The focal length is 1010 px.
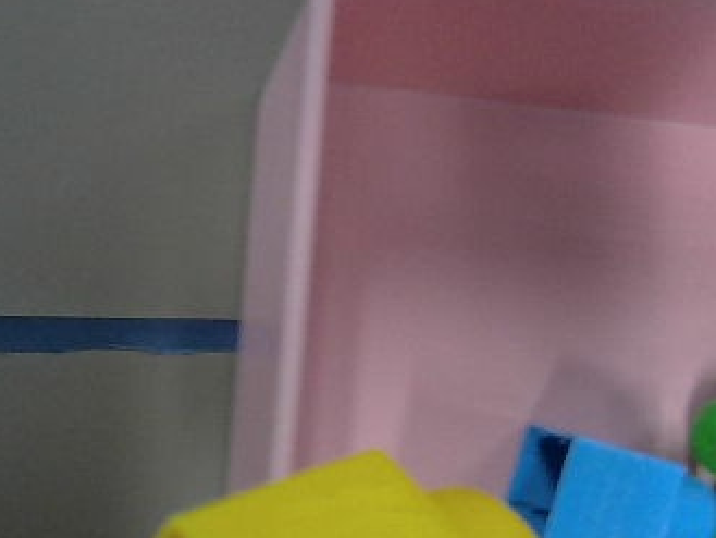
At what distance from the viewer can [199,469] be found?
0.28 meters

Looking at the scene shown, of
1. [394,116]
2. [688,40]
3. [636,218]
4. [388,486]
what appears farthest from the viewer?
[636,218]

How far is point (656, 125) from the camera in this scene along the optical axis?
0.33 metres

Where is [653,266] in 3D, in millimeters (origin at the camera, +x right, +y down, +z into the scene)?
(94, 0, 325)

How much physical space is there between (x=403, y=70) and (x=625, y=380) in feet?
0.39

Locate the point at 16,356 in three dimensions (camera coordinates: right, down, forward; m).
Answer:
(-0.093, 0.024, 0.270)

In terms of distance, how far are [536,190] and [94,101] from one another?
5.27 inches

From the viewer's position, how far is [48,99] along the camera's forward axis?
0.900 feet

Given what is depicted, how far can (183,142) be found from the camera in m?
0.28

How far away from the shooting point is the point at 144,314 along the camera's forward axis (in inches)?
10.98

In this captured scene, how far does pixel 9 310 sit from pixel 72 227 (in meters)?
0.03

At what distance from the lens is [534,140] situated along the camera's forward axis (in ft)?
1.03

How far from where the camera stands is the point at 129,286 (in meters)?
0.28

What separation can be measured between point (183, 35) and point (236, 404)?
0.10 meters

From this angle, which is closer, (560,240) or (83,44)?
(83,44)

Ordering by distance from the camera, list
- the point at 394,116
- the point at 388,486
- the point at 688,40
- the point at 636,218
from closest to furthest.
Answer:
the point at 388,486 → the point at 688,40 → the point at 394,116 → the point at 636,218

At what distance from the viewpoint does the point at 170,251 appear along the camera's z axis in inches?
11.08

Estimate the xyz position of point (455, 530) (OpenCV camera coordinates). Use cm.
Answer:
(1.4, 3.8, 14.6)

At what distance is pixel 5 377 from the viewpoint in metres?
0.27

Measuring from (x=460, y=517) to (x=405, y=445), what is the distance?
13.9cm

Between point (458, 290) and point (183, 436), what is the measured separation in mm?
92

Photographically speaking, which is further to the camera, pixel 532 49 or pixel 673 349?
pixel 673 349

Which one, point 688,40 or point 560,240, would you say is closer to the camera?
point 688,40
